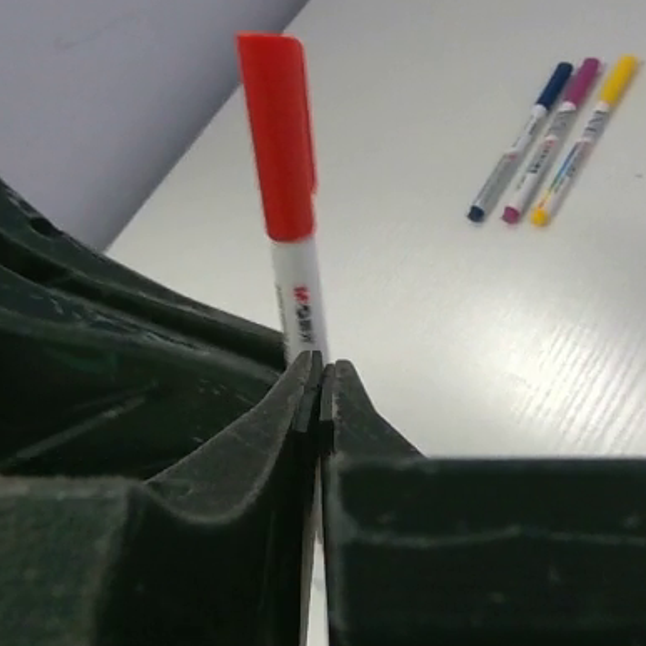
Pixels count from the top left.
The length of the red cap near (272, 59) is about forty-one millimetres.
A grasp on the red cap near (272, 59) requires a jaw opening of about eleven millimetres.
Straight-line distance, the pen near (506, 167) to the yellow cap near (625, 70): one hundred four millimetres.
